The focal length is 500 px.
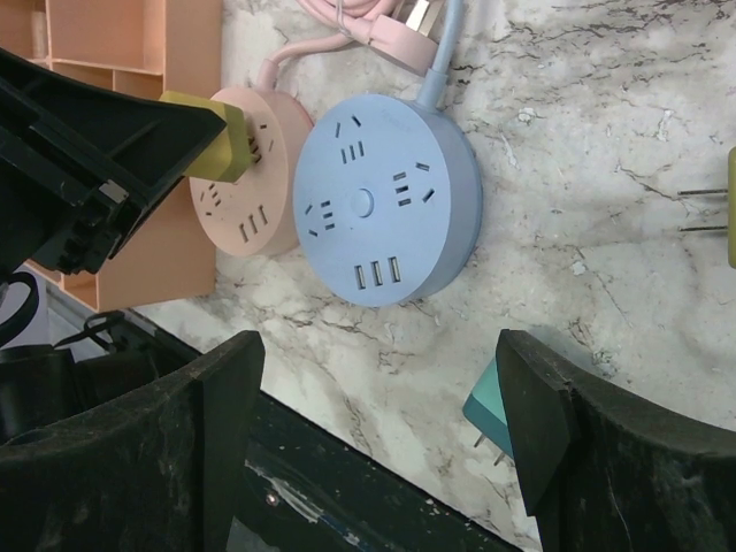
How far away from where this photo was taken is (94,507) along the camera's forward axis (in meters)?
0.068

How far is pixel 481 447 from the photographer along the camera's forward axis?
261 mm

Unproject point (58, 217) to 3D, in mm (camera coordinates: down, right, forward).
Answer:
(-24, -128, 214)

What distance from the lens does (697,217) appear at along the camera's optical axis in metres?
0.182

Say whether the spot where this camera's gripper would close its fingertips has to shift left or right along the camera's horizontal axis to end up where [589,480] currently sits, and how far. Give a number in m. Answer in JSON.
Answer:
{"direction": "right", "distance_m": 0.032}

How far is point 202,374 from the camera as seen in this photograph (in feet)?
0.355

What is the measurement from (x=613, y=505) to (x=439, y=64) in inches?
8.21

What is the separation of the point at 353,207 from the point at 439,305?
69mm

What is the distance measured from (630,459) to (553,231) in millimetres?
169

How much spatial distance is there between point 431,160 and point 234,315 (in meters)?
0.235

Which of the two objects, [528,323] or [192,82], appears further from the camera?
[192,82]

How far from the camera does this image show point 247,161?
0.981ft

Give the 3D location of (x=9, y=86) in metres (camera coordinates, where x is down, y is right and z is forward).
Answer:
(-0.073, -0.137, 0.200)

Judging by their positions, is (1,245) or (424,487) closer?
(1,245)

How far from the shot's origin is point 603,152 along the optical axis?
203 millimetres

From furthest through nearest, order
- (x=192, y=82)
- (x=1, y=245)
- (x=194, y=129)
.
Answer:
(x=192, y=82), (x=194, y=129), (x=1, y=245)

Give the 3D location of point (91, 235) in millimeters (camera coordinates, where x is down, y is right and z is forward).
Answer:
(-17, -116, 219)

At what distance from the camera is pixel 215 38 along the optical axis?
36.4 cm

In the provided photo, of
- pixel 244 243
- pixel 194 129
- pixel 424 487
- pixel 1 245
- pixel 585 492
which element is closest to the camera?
pixel 585 492

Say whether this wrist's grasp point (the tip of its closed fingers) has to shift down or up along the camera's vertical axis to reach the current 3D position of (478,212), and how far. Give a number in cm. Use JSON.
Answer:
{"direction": "up", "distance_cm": 5.1}

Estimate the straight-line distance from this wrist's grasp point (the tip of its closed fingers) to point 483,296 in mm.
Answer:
114

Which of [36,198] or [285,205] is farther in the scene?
[285,205]

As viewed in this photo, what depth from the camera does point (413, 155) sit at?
232 mm

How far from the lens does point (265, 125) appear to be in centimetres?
30.4

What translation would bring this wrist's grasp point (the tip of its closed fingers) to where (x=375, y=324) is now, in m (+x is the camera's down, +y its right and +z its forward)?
(0.010, 0.001, 0.152)

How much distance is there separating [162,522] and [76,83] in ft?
0.675

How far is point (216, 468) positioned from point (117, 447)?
0.042m
